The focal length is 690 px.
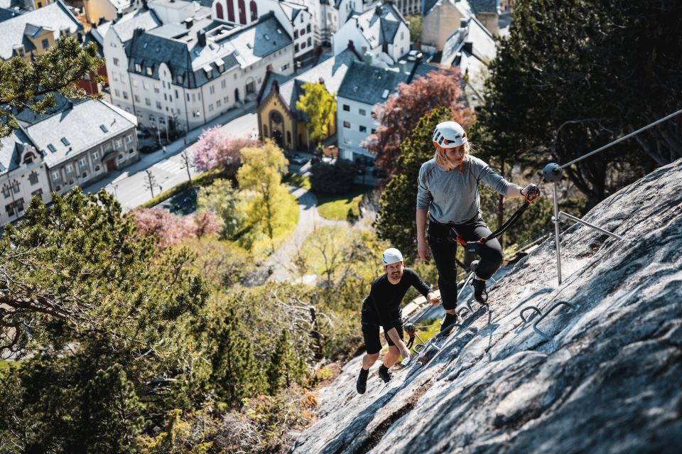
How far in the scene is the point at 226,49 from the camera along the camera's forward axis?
7819 centimetres

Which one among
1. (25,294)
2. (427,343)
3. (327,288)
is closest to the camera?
(427,343)

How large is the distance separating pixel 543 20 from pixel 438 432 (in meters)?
22.1

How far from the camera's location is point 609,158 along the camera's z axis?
2878cm

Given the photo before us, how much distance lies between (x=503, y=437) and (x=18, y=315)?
13.2 meters

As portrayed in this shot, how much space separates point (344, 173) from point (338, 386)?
44.7 metres

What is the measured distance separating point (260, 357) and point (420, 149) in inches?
443

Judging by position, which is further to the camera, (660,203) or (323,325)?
(323,325)

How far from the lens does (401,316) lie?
41.2 ft

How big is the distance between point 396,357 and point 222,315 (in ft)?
32.4

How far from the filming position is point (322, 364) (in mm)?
22141

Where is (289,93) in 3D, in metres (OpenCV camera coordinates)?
(-5.19, -13.46, 69.44)

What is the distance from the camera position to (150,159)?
71.4 m

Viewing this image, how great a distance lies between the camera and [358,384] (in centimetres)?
1330

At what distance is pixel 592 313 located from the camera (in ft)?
28.0

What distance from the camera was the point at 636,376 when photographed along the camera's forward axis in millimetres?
6402

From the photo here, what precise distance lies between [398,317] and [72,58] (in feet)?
33.6

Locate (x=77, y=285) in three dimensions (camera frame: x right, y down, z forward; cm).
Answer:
(-622, 139, 1625)

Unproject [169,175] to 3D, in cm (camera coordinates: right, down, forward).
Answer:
(-1679, -501, 6744)

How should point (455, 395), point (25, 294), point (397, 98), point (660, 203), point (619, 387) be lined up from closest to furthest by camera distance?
1. point (619, 387)
2. point (455, 395)
3. point (660, 203)
4. point (25, 294)
5. point (397, 98)

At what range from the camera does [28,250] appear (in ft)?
51.8

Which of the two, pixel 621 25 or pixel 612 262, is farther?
pixel 621 25

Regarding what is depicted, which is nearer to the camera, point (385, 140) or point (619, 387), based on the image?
point (619, 387)
